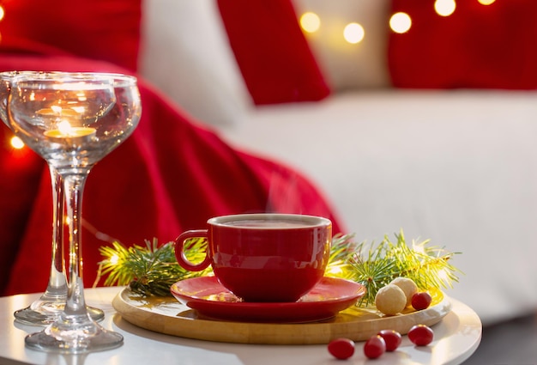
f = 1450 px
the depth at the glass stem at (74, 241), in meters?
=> approximately 1.040 m
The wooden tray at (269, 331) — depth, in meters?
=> approximately 1.022 m
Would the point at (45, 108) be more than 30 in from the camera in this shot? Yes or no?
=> yes
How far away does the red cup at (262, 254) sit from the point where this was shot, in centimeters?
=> approximately 105.3 cm
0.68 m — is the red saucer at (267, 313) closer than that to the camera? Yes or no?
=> no
